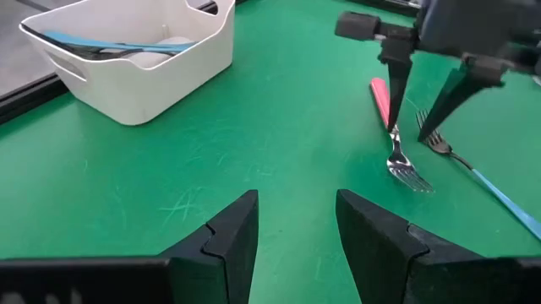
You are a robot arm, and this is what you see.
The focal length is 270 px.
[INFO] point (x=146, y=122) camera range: 300 mm
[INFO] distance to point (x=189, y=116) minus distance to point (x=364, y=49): -111 mm
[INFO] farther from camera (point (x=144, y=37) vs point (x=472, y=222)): point (x=144, y=37)
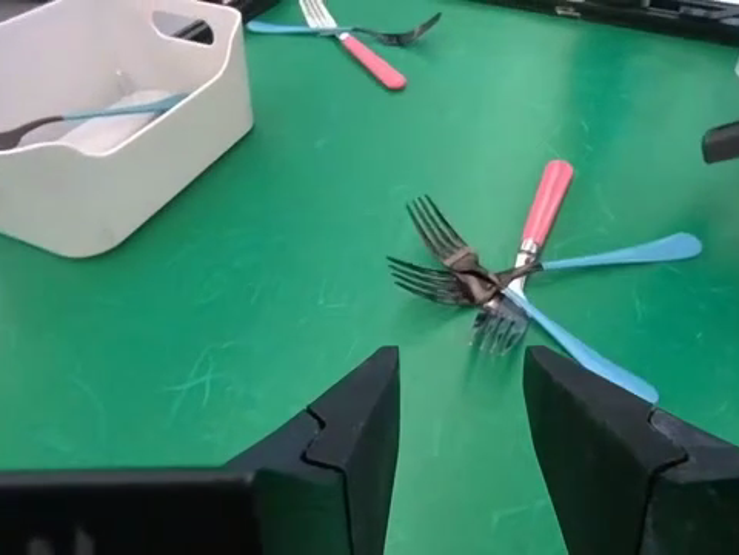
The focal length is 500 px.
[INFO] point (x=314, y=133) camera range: 401 mm
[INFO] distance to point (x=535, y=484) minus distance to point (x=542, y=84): -228 mm
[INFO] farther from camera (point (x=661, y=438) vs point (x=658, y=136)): point (x=658, y=136)
